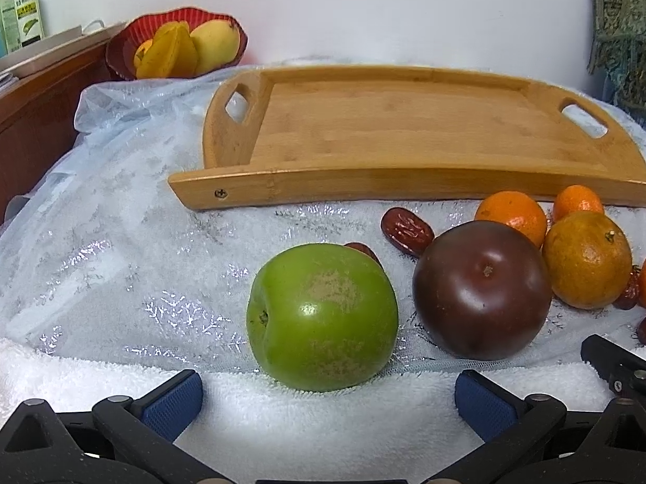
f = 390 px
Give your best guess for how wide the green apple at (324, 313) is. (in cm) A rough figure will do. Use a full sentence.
Width-wise, the green apple at (324, 313) comes in at 6 centimeters.
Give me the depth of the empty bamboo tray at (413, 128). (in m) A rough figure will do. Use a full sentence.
The empty bamboo tray at (413, 128) is at a depth of 0.30 meters.
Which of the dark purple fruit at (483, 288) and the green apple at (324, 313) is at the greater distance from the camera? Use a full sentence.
Between the dark purple fruit at (483, 288) and the green apple at (324, 313), the more distant from the lens is the dark purple fruit.
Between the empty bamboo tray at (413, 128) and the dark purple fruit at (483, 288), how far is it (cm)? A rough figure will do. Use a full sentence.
The vector from the dark purple fruit at (483, 288) to the empty bamboo tray at (413, 128) has a length of 20 centimeters.
